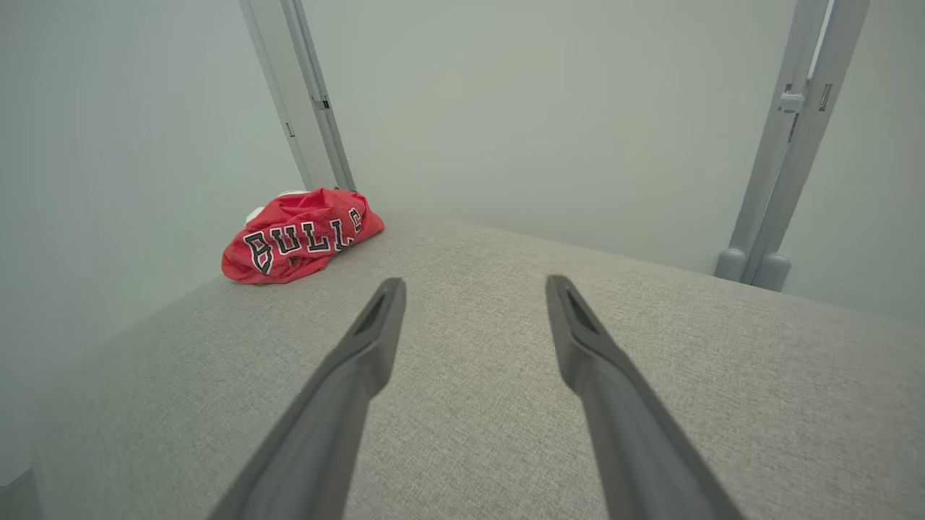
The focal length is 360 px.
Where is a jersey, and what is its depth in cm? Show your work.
Location: (300, 235)
Opposite edges: (273, 200), (317, 270)
Apparent size = √((317 - 273)² + (270 - 200)²) = 83 px
Physical size ≈ 9.5 cm
Distance = focal length × physical size / apparent size = 360 × 9.5 / 83 = 41.2 cm
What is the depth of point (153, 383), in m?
0.304
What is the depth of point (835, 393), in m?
0.212
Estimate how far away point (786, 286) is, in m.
0.527
